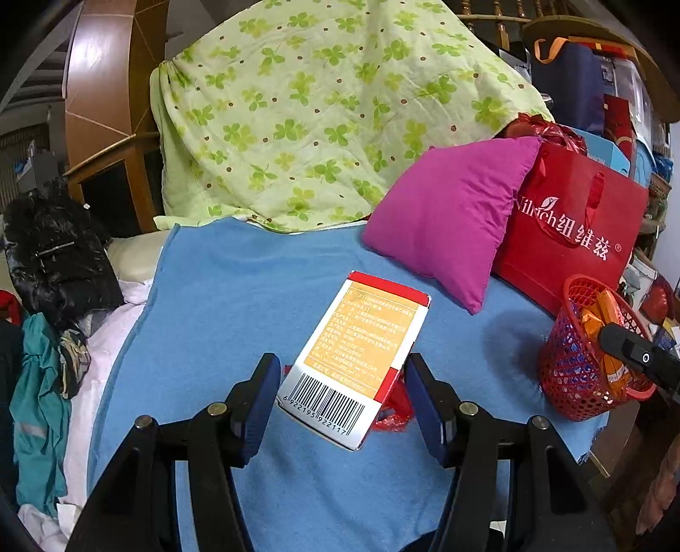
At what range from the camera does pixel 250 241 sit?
0.666 m

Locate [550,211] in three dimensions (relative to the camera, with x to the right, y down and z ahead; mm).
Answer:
(418, -159, 373)

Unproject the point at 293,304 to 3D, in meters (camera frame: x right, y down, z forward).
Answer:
(-0.086, 0.025, 0.487)

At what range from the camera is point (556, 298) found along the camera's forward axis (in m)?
0.390

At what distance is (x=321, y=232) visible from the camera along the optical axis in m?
0.777

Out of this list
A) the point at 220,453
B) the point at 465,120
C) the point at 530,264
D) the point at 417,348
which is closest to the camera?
the point at 220,453

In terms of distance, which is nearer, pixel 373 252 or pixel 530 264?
pixel 530 264

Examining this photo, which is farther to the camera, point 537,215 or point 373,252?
point 373,252

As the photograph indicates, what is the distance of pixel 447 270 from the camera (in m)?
0.457

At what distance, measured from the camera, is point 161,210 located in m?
0.872

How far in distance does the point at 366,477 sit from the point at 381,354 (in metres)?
0.213

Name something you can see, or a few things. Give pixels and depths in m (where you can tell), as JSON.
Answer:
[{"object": "red paper bag", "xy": [574, 221]}, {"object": "crumpled red wrapper", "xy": [395, 414], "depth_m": 0.273}, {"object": "pink cushion", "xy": [446, 217], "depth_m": 0.451}, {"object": "basket", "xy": [570, 374]}, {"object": "orange wrapper", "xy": [609, 307]}, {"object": "green clover quilt", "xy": [319, 106], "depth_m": 0.840}]

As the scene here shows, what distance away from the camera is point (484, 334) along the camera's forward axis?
0.398m

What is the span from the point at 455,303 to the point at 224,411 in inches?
18.55

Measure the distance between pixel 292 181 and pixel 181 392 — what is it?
0.804m

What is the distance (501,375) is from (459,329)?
114 millimetres

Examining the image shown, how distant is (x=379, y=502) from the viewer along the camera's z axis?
8.11 inches

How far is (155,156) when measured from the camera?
0.767 metres
